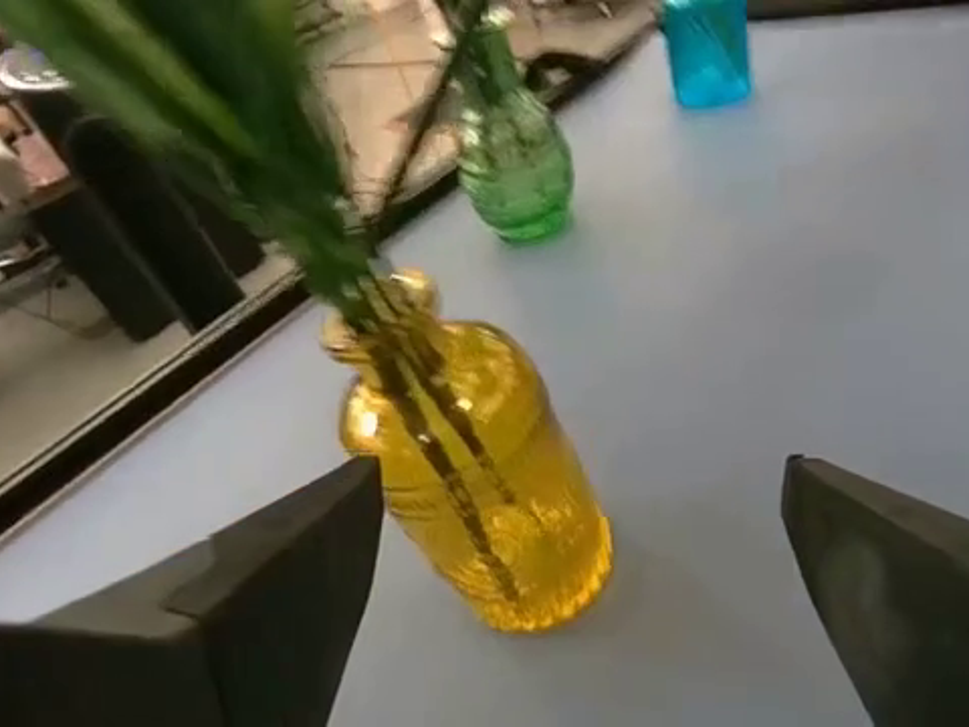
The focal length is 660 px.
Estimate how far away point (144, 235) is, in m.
1.183
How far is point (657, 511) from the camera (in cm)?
25.5
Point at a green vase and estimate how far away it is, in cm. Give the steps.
Position in the image: (513, 150)
Endpoints: (467, 56), (547, 238)
Span in the image = sqrt((547 - 467)^2 + (238 - 56)^2) = 199 px
Actual span ≈ 12.0 cm
Depth = focal length * actual span / span in the image = 660 * 12.0 / 199 = 39.8 cm
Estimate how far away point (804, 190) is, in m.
0.392
